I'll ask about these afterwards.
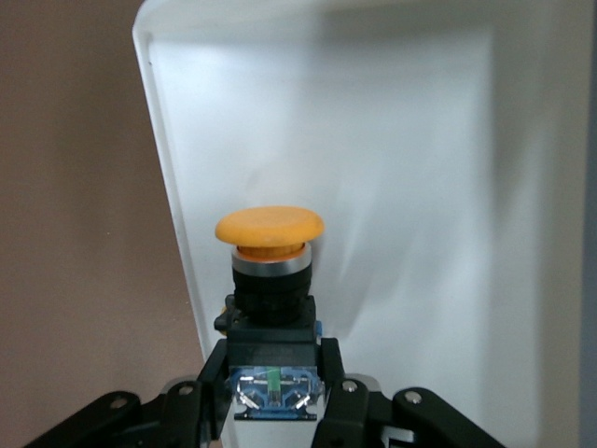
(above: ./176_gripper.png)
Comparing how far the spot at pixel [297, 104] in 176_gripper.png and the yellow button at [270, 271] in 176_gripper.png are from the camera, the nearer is the yellow button at [270, 271] in 176_gripper.png.
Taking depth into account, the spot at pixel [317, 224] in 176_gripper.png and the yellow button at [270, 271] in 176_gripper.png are 1 in apart.
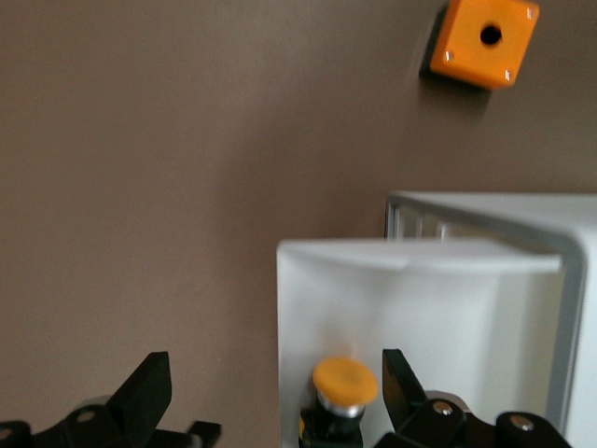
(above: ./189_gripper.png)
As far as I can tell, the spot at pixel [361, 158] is 17 in from the camera.
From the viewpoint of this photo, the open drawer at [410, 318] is 9 in away.
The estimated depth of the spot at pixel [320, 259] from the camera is 8 in.
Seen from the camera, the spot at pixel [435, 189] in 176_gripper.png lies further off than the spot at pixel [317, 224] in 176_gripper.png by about 2 in.
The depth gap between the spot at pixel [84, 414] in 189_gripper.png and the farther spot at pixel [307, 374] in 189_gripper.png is 5 in.
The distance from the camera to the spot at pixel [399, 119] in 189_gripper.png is 16 in.
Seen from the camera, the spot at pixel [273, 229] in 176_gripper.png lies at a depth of 6 in.
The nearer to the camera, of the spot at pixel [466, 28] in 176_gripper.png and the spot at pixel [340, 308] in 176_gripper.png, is the spot at pixel [466, 28] in 176_gripper.png.
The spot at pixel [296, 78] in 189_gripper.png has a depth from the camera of 16 in.
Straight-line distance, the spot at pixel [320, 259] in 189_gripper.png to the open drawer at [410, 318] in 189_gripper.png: 3 in.
